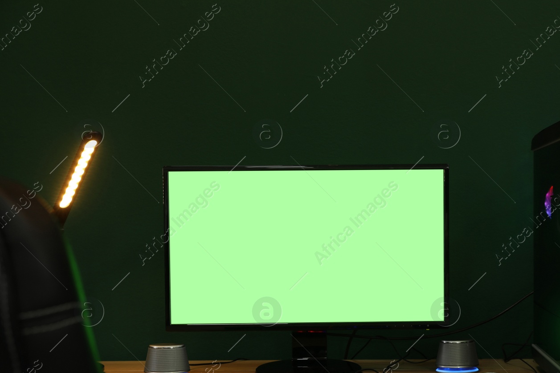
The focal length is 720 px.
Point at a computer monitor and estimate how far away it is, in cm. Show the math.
Location: (305, 252)
Edge pixels: (166, 252), (446, 252)
Size in pixels = 446 − 166 = 280 px
Physical size ≈ 54.8 cm
Depth = focal length × physical size ÷ size in pixels = 720 × 54.8 ÷ 280 = 140.9 cm
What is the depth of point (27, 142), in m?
1.609
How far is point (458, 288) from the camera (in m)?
1.609
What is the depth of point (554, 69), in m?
1.609
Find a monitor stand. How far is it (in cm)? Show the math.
Location: (308, 357)
Edge pixels: (257, 366), (361, 366)
Size in pixels = 361 − 257 = 104 px
Physical size ≈ 21.0 cm
Depth = focal length × physical size ÷ size in pixels = 720 × 21.0 ÷ 104 = 145.4 cm
